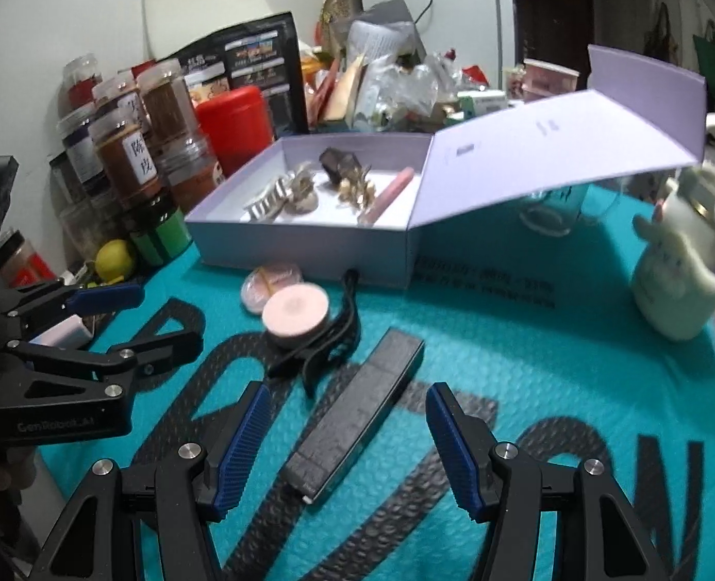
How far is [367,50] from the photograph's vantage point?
0.507 meters

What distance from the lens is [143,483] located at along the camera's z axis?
58 mm

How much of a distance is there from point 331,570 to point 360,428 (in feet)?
0.278

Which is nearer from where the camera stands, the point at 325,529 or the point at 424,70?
the point at 325,529

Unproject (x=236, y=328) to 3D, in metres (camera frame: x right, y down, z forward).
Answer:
(-0.100, 0.031, 0.247)

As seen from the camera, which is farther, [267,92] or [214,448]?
[267,92]

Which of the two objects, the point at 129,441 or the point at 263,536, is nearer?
the point at 263,536

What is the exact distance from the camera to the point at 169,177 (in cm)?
31.8

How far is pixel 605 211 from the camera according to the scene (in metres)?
0.319

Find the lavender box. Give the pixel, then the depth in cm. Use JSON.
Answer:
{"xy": [303, 253], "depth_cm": 26.3}

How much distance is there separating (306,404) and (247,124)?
1.171 feet

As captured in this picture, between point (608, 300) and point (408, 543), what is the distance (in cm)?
25.3

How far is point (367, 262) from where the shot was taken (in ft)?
0.818

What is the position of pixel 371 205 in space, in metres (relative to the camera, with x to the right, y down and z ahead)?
(0.015, -0.089, 0.327)

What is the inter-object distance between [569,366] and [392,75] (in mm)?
451

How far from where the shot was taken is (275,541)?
5.12 inches

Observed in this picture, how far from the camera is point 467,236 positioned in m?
0.299

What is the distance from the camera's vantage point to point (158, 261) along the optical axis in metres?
0.324
